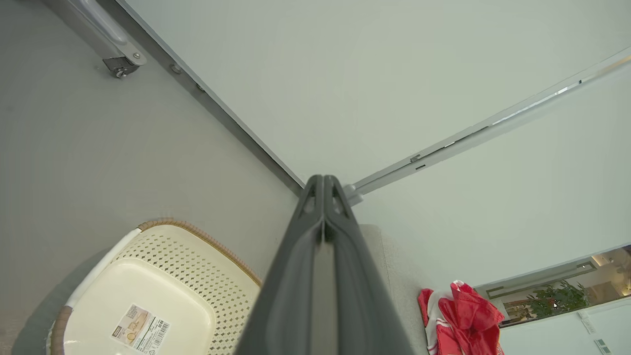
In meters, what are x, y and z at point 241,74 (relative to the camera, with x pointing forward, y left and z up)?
(0.703, 0.216, 0.280)

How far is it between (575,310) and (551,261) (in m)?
2.829

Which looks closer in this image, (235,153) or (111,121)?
(111,121)

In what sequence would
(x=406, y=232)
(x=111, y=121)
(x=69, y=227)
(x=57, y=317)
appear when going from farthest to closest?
(x=406, y=232), (x=111, y=121), (x=69, y=227), (x=57, y=317)

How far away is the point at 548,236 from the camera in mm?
1038

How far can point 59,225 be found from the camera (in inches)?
15.13

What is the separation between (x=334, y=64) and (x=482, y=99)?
0.445 metres

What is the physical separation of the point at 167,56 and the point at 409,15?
2.373 feet

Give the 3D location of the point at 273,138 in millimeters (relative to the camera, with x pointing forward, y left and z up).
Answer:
(833, 145, 109)

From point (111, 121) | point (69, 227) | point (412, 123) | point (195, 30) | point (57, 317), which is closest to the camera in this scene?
point (57, 317)

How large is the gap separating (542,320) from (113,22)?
4.677 m

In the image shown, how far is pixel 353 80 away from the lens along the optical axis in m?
0.693

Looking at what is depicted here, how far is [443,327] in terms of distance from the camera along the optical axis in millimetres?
503

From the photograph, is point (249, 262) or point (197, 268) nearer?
point (197, 268)

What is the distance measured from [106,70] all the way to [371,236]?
31.39 inches

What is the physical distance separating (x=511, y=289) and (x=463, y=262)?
376.7cm

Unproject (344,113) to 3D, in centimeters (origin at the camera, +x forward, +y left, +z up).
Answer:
(75.7, -9.2, 17.8)

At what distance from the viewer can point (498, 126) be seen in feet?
2.450

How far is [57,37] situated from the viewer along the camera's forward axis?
0.499 meters

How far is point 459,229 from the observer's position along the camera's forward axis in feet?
3.436

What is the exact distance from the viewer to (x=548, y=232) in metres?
1.022

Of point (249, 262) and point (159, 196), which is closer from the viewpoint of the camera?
point (159, 196)

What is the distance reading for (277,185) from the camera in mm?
935
